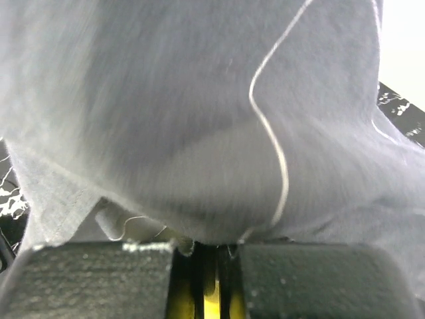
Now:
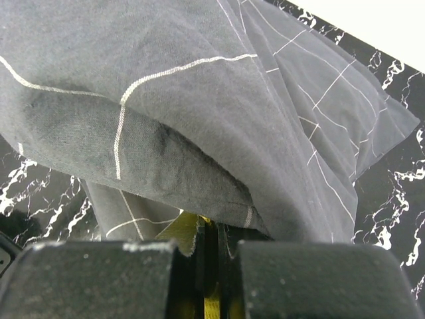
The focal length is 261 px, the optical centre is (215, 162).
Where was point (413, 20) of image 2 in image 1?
out of view
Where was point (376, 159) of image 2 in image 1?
out of view
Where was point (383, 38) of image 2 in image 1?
out of view
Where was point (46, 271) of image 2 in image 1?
on the gripper
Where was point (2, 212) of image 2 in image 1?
[12, 214]
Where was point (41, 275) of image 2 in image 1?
on the gripper
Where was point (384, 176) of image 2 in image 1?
out of view
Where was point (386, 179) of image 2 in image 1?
out of view
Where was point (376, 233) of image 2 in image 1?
out of view
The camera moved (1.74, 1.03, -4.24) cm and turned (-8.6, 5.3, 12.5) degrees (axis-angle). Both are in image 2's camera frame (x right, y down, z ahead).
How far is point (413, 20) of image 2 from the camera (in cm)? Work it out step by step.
In image 1: out of view, so can't triangulate
Depth by eye ≈ 49.2 cm
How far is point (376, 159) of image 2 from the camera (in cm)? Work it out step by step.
In image 1: out of view, so can't triangulate
Depth by eye ≈ 47.8 cm
